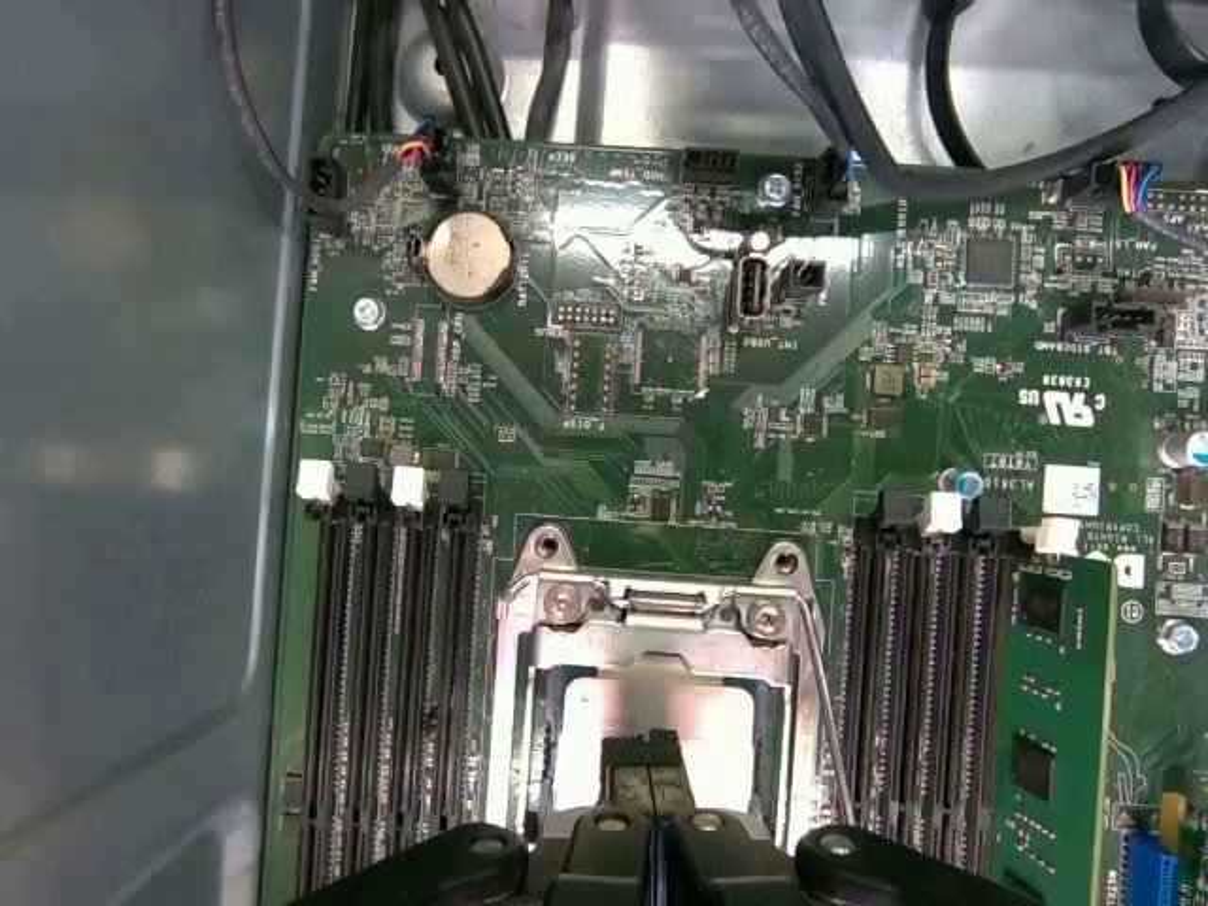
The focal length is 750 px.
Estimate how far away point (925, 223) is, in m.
0.177
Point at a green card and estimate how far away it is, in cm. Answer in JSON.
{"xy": [1050, 727], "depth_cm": 15.3}
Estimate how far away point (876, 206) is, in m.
0.177
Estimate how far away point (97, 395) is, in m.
0.115
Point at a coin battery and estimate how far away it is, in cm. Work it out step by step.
Position in the image: (467, 255)
Edges: (438, 223), (499, 290)
Size in the image = √((499 - 438)² + (290 - 223)²) = 91 px
Physical size ≈ 2.1 cm
Distance from the camera = focal length · physical size / size in the image = 750 · 2.1 / 91 = 17.3 cm
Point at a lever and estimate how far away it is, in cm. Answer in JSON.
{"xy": [822, 701], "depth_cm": 17.2}
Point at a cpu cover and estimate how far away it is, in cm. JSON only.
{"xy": [631, 606], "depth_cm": 17.0}
